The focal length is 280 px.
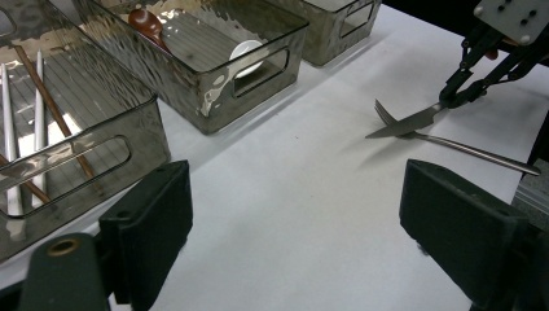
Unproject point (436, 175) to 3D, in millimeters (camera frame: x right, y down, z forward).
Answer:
(47, 6, 80)

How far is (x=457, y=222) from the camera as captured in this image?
0.236 feet

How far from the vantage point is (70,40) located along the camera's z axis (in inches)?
12.14

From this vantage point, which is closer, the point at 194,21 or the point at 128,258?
the point at 128,258

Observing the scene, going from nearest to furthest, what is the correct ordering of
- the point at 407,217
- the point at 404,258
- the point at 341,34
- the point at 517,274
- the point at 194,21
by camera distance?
1. the point at 517,274
2. the point at 407,217
3. the point at 404,258
4. the point at 341,34
5. the point at 194,21

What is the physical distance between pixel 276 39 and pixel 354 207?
7.00 inches

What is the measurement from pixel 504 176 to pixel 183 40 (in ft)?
1.41

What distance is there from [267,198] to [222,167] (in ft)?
0.18

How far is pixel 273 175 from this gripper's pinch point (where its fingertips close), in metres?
0.15

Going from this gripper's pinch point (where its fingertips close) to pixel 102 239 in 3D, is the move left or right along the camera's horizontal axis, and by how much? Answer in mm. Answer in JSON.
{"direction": "left", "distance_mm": 49}

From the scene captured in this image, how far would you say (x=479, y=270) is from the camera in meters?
0.07

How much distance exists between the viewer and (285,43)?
0.29 m

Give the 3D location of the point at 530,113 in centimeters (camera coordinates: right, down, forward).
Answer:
(34.1, -5.7, 37.1)

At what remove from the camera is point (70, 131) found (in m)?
0.27

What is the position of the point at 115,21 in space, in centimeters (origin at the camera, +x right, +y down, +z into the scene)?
(-16.3, -13.9, 28.8)

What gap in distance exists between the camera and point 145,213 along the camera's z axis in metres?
0.07

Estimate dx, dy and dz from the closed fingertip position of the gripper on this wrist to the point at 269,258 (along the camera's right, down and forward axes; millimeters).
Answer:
(-13, 72, 104)

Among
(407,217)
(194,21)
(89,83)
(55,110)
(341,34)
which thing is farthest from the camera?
(194,21)

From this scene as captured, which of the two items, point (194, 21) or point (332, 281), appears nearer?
point (332, 281)

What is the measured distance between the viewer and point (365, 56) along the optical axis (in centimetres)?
42.0

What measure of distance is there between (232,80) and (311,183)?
0.12 meters

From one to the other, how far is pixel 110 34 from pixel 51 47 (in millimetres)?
101

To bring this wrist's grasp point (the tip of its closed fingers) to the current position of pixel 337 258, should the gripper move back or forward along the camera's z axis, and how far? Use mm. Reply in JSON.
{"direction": "forward", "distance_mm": 109}

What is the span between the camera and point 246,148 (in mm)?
286

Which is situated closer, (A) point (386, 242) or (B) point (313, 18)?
(A) point (386, 242)

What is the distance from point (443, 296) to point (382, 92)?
245mm

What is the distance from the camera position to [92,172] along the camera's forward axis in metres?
0.24
